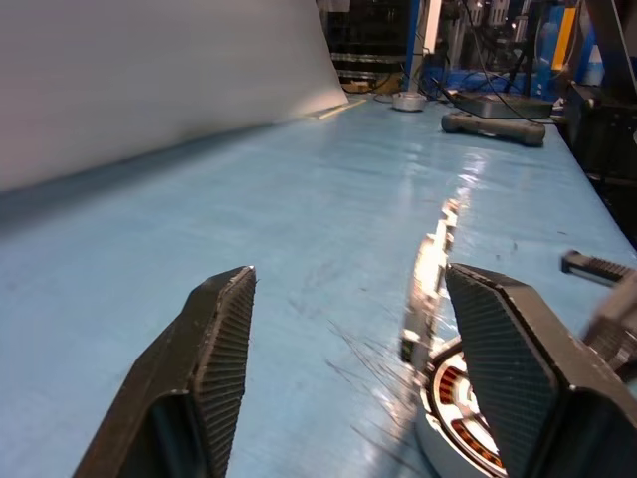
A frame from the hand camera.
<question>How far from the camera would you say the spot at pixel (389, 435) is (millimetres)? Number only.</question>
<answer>213</answer>
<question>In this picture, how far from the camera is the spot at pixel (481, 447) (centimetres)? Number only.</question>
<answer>17.0</answer>
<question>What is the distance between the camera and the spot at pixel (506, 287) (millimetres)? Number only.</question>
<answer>79</answer>
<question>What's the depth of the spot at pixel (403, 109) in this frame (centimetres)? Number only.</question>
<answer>108.6</answer>
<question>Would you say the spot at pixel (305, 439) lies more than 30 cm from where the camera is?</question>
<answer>No</answer>
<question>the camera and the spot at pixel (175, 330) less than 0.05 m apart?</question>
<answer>No</answer>
